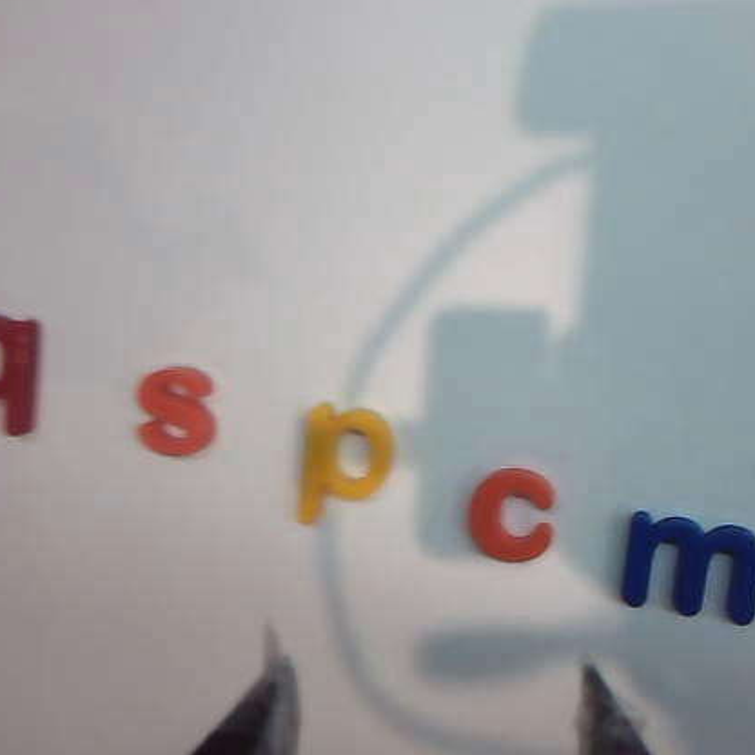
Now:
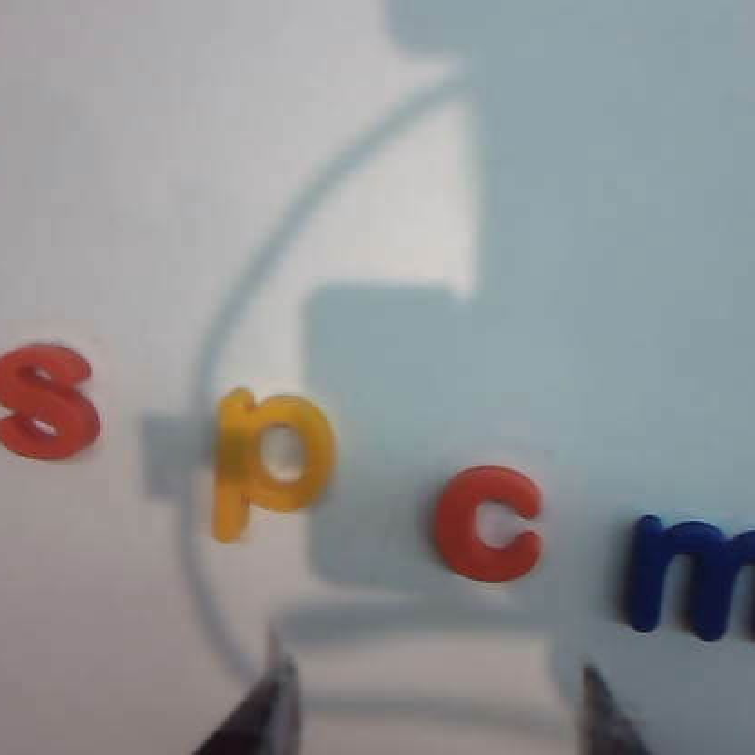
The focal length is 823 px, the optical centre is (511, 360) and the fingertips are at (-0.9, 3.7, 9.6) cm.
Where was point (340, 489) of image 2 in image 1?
[396, 485]
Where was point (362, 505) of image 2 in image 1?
[412, 498]
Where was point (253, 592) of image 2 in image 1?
[323, 569]
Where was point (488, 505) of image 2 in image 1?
[512, 500]
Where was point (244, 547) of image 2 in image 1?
[318, 530]
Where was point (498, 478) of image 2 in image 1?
[521, 478]
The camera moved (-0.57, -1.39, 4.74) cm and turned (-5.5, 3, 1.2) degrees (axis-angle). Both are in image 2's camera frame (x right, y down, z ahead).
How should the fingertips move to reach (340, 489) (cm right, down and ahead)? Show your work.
In image 1: (396, 485)
Lens distortion: small
Without the rotation = (396, 485) rotated by (5.5, -3, -1.2) degrees = (355, 409)
Disparity in y = 409 - 489 = -80 px
Pixels from centre = 409 - 360 = 49 px
Depth = (focal length * move down - pixels from centre * move ahead) / disparity = (823 * (-1.39) - 49 * 4.74) / (-80) = (-1143.97 - 232.26) / (-80) = -1376.23 / (-80) = 17.2 cm
Right of the camera = (x - centre x) * depth / focal length = (340 - 511) * 17.2 / 823 = -3.6 cm
Down from the camera = (y - centre y) * depth / focal length = (489 - 360) * 17.2 / 823 = 2.7 cm
From the fingertips = (right, down, depth) - fingertips = (-3.6, 2.7, 17.2) - (-0.9, 3.7, 9.6) = (-2.7, -1.0, 7.6) cm
Would the fingertips close on that exact spot? no
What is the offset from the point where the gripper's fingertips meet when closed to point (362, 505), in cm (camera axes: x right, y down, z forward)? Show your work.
In image 1: (412, 498)
Lens distortion: small
Without the rotation = (412, 498) rotated by (5.5, -3, -1.2) degrees = (371, 421)
Disparity in y = 421 - 505 = -84 px
Pixels from centre = 421 - 360 = 61 px
Depth = (focal length * move down - pixels from centre * move ahead) / disparity = (823 * (-1.39) - 61 * 4.74) / (-84) = (-1143.97 - 289.14) / (-84) = -1433.11 / (-84) = 17.1 cm
Right of the camera = (x - centre x) * depth / focal length = (362 - 511) * 17.1 / 823 = -3.1 cm
Down from the camera = (y - centre y) * depth / focal length = (505 - 360) * 17.1 / 823 = 3.0 cm
From the fingertips = (right, down, depth) - fingertips = (-3.1, 3.0, 17.1) - (-0.9, 3.7, 9.6) = (-2.2, -0.7, 7.5) cm
Would the fingertips close on that exact spot? no
